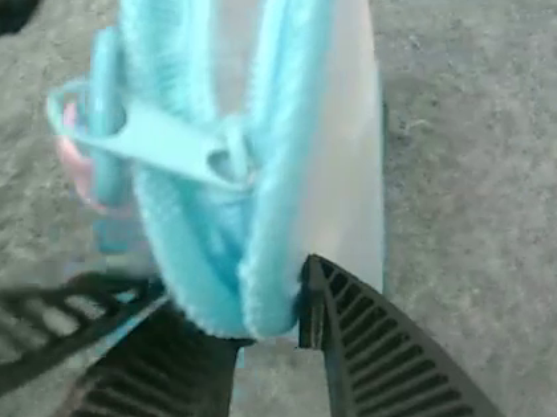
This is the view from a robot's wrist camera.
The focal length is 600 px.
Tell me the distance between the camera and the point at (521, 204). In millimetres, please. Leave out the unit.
304
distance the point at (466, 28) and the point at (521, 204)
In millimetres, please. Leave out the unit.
101
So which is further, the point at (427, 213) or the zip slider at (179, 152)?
point at (427, 213)
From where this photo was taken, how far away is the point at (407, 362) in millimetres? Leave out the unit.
96
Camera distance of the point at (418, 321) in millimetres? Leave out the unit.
277
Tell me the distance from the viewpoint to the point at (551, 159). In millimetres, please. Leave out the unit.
313
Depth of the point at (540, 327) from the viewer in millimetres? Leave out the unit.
295
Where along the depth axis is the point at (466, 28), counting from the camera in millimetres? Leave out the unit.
317
